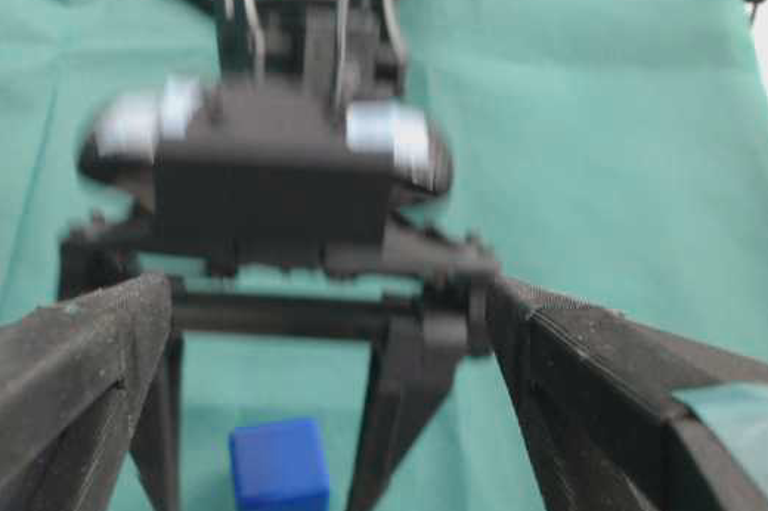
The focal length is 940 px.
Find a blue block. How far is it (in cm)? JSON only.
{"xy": [281, 474], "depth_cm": 39.0}
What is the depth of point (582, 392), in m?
0.122
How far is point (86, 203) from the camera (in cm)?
52.9
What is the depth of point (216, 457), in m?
0.440
